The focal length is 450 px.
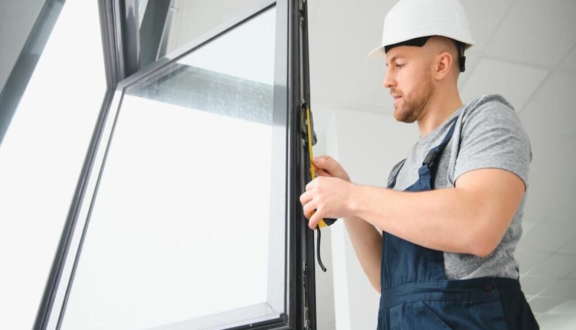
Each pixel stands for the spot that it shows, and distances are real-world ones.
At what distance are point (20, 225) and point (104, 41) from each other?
2.49 feet

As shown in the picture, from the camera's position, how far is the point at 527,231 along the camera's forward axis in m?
4.10

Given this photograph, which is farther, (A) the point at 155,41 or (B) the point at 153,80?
(A) the point at 155,41

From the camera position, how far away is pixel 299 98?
1.02 metres

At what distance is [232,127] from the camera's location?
1.16 m

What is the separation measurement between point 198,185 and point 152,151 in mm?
281

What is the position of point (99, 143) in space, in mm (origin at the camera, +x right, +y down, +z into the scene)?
(-628, -73, 1490)

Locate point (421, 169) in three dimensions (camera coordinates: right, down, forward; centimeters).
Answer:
(28, 1, 94)

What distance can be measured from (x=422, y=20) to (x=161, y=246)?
880mm

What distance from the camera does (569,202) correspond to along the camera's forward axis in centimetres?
381

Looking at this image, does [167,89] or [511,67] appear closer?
[167,89]

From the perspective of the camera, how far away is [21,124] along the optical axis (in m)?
0.94

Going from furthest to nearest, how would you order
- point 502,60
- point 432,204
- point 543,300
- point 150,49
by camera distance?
point 543,300
point 502,60
point 150,49
point 432,204

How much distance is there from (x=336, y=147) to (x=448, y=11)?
1505mm

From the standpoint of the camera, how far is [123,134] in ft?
4.83

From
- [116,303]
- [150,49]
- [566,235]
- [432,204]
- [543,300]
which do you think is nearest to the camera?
[432,204]

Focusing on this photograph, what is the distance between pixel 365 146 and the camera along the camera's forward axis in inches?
105

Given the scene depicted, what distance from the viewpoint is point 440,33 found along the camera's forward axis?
3.77 ft

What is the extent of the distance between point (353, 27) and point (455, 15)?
3.83 ft

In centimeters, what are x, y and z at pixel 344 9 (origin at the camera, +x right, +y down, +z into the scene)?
(28, -77, 221)

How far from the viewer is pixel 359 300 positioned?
2.14 metres

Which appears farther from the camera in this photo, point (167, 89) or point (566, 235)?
point (566, 235)

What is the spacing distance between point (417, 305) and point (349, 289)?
1.39 m
